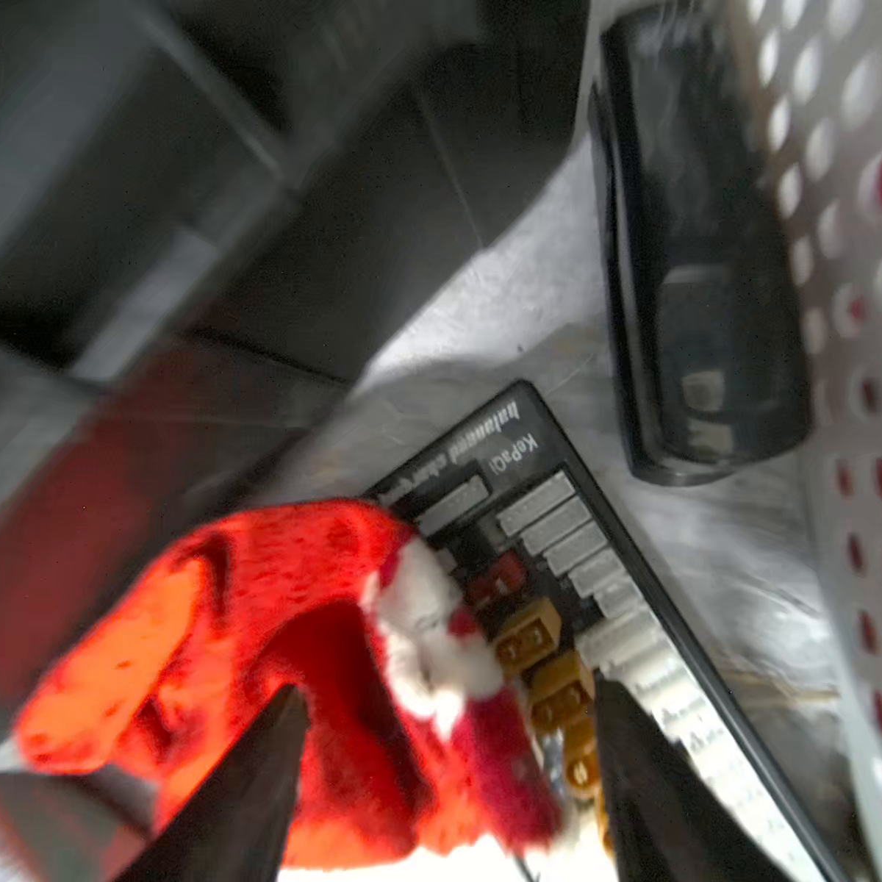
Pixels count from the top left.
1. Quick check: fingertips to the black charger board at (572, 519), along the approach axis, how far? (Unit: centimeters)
3.7 cm
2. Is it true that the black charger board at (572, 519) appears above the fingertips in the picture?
yes
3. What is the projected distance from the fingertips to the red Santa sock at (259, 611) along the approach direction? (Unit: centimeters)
2.0 cm
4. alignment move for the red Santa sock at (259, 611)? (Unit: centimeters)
left 4.5 cm / up 0.5 cm
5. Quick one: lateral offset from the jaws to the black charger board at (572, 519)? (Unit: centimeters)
right 2.8 cm
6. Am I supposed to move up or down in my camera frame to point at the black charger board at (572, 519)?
up
